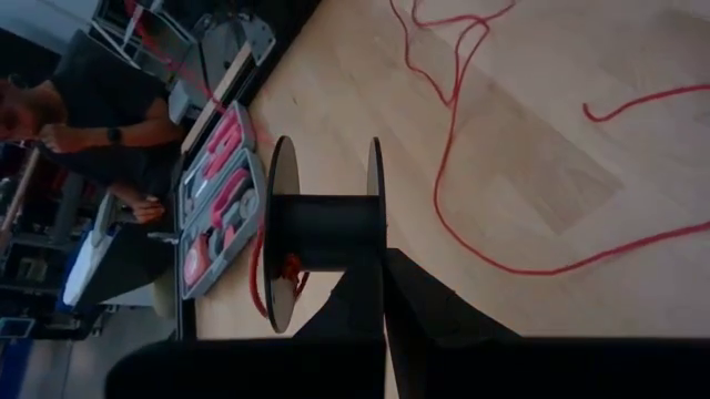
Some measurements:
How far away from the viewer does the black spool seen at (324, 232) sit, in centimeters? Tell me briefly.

Approximately 11.5cm.

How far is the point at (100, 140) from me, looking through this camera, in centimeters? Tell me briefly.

Roughly 113.6cm from the viewpoint.

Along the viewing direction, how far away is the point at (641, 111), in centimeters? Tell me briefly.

Estimated at 20.0cm.

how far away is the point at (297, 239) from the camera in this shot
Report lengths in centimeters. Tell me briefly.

Maybe 11.6cm.

